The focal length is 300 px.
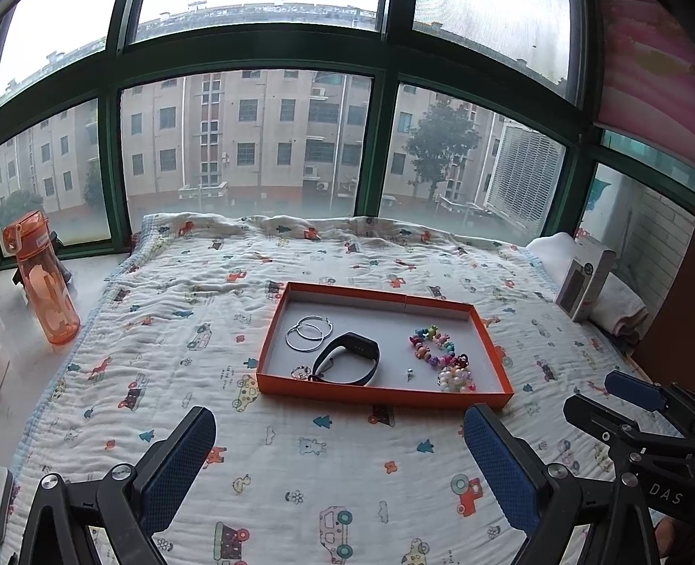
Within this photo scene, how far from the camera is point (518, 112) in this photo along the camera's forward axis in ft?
1.90

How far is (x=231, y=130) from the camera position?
0.56 m

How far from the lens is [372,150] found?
0.61 m

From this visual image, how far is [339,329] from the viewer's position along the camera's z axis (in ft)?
1.37

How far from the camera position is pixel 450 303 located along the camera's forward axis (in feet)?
1.53

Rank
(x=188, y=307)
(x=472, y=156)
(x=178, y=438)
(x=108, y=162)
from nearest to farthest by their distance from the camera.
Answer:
1. (x=178, y=438)
2. (x=188, y=307)
3. (x=108, y=162)
4. (x=472, y=156)

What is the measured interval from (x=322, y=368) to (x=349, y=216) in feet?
1.48

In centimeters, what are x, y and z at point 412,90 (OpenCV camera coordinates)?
(14.7, -43.9, 57.1)

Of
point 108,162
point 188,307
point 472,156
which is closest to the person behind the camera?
point 188,307

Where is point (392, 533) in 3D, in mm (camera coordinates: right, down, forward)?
(41, 208, 186)

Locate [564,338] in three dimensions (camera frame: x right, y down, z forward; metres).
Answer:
(0.423, 0.094, 0.467)

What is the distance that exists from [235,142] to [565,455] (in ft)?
2.62

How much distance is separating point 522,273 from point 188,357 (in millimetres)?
738

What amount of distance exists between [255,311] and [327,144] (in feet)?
1.34

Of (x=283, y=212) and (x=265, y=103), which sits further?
(x=283, y=212)

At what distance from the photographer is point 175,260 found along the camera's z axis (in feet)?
1.72

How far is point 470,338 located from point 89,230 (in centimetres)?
91.4

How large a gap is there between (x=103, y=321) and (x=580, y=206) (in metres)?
1.22

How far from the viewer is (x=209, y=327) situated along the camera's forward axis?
388mm

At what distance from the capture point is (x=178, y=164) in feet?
1.87

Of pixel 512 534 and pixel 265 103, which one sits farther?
pixel 265 103

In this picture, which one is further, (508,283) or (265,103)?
(508,283)

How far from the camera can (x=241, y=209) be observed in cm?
65.9
